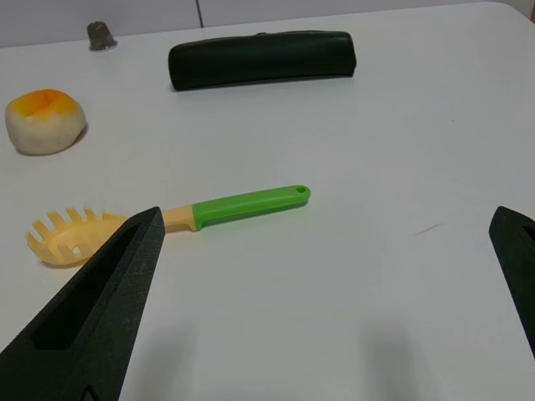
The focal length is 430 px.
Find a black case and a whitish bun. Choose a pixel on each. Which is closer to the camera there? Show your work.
Black case: at (261, 58), depth ≈ 43.3 cm
Whitish bun: at (44, 121), depth ≈ 37.0 cm
Comparison: 37.0 < 43.3
Closer to the camera: whitish bun
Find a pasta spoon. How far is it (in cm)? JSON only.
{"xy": [245, 205], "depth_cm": 29.8}
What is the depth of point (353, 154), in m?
0.351
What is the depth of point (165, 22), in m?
0.585
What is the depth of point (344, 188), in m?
0.322
